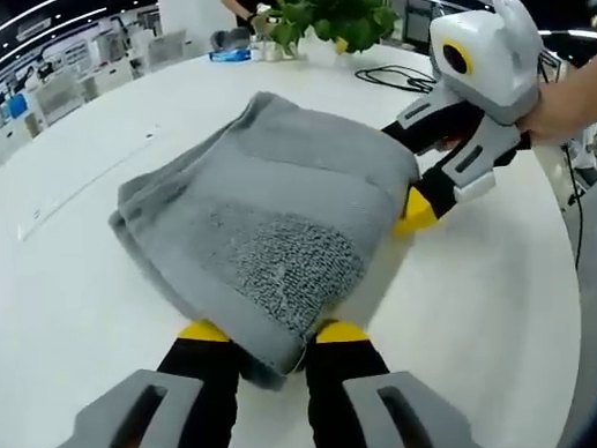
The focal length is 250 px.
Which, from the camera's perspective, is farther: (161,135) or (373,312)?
(161,135)

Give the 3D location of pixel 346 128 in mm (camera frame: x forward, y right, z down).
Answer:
(176, 38, -73)

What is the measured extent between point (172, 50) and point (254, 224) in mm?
2765

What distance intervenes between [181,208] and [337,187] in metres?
0.097

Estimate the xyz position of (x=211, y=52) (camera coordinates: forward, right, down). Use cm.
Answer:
(66.2, -29.7, -59.7)

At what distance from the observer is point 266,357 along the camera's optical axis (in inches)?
3.20

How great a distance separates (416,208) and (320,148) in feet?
0.255

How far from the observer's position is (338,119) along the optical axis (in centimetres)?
18.4

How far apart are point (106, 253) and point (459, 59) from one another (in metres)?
0.299

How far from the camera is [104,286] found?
0.441ft

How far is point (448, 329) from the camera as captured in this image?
124 millimetres

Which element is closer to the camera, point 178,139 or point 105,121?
point 178,139

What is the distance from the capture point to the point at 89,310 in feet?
0.393

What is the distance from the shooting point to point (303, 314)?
0.092m

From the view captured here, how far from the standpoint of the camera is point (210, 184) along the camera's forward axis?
0.154 m

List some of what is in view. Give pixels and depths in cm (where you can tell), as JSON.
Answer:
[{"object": "potted plant", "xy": [326, 9], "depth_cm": 41.2}, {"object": "counter", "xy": [60, 296]}, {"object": "cable", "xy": [395, 74]}]

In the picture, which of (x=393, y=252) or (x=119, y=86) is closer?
(x=393, y=252)

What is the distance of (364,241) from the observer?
119 mm
